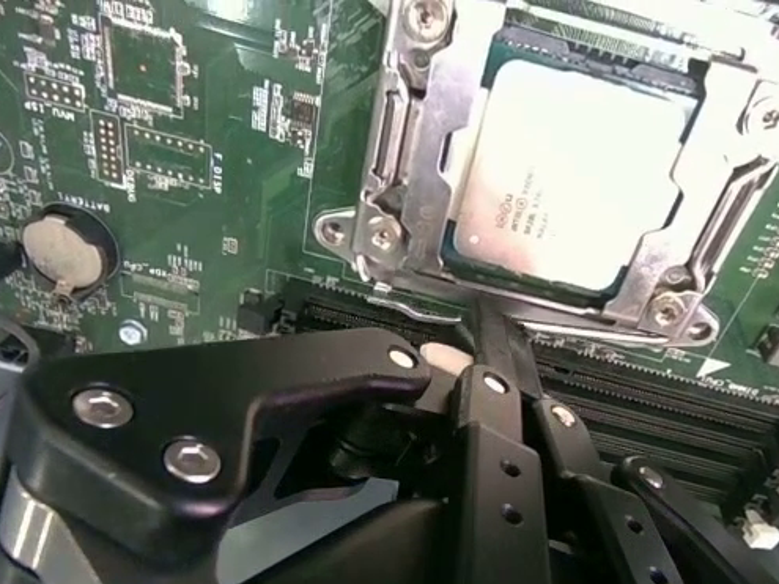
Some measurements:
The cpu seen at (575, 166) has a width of 4.4 cm.
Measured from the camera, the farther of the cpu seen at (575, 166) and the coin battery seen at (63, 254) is the coin battery.
